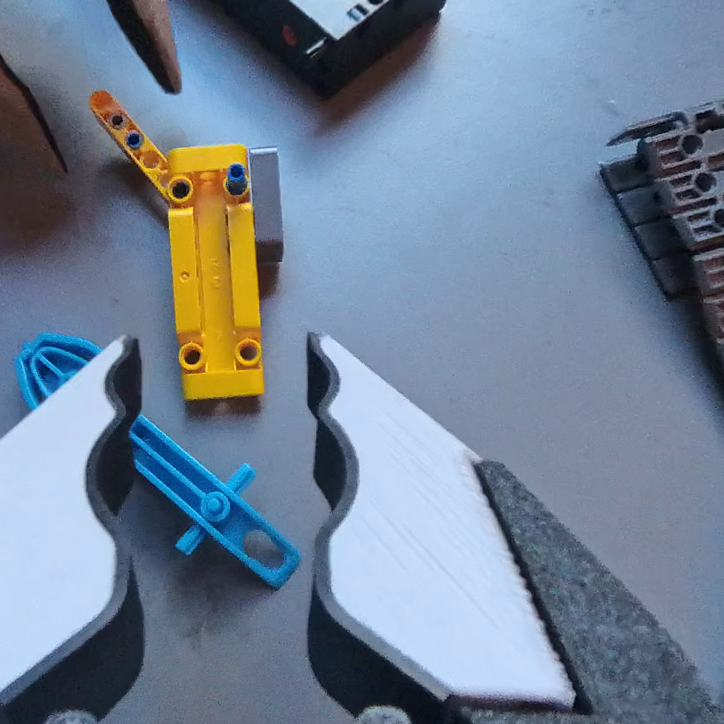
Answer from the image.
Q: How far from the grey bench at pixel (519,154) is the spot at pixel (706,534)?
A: Estimated: 12.6 cm.
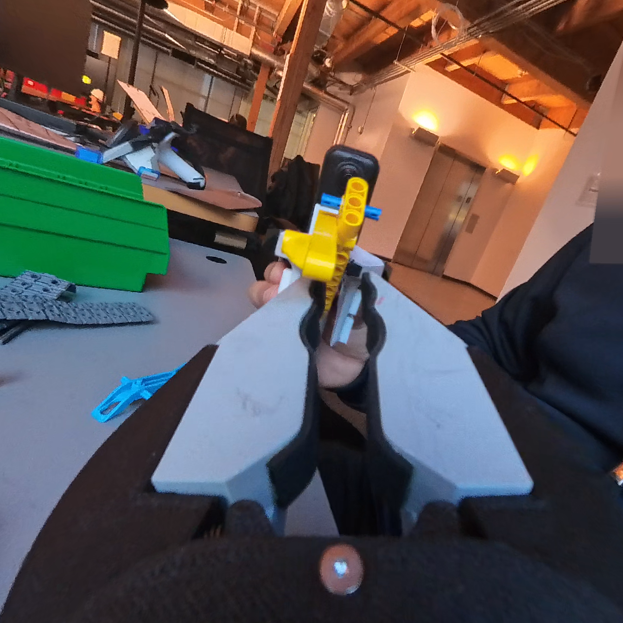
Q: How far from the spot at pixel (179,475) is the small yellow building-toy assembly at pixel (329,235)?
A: Estimated: 7.4 cm.
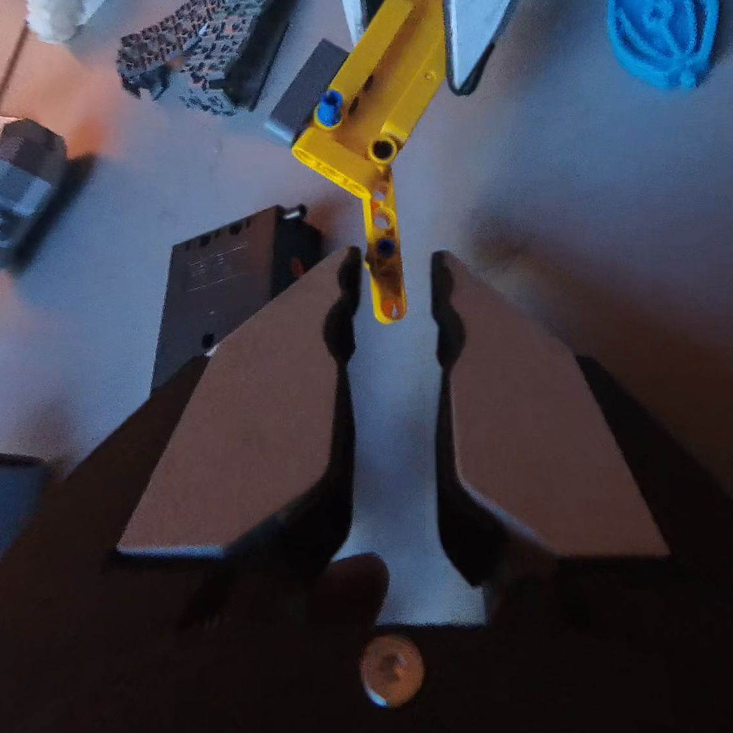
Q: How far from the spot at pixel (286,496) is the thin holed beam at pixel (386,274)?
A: Estimated: 7.9 cm.
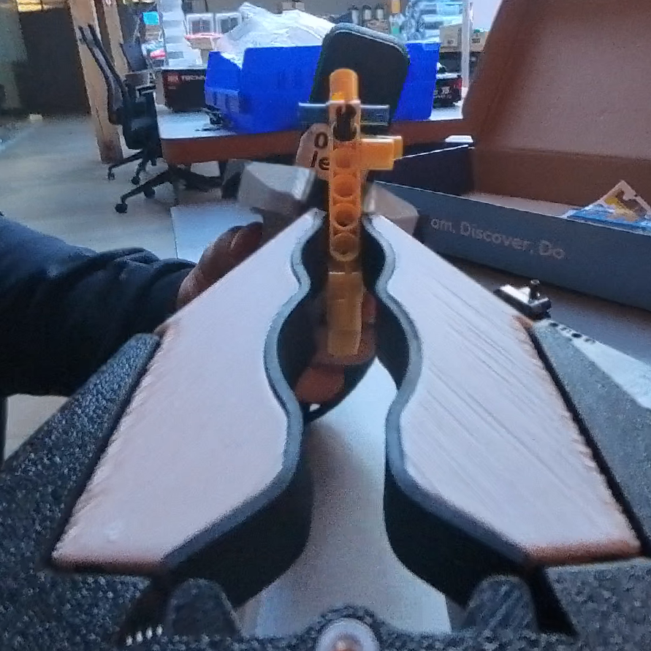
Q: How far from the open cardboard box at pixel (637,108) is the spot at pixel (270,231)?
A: Estimated: 54.8 cm.
